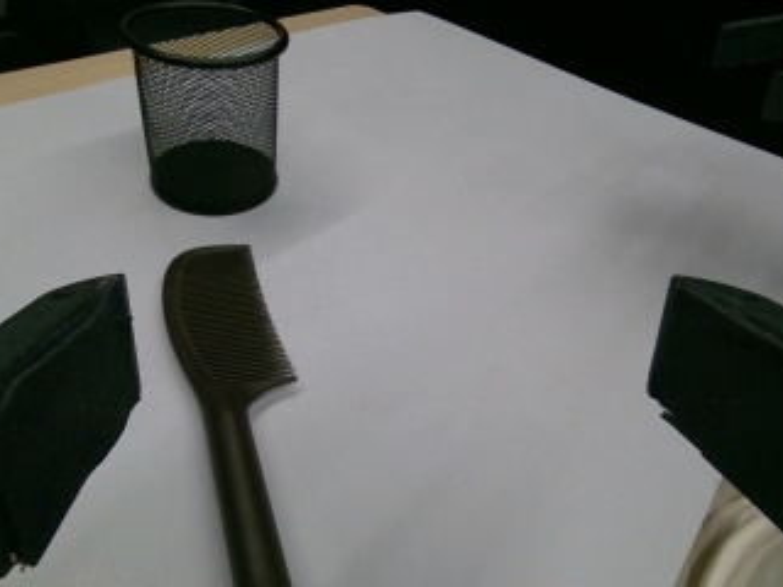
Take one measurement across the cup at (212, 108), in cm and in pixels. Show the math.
Actual span ≈ 7.3 cm
Opposite edges: (143, 108), (275, 108)
Apparent span = 275 − 143 = 132 px
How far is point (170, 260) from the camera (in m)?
0.301
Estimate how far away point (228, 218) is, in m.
0.333
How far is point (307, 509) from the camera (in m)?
0.210
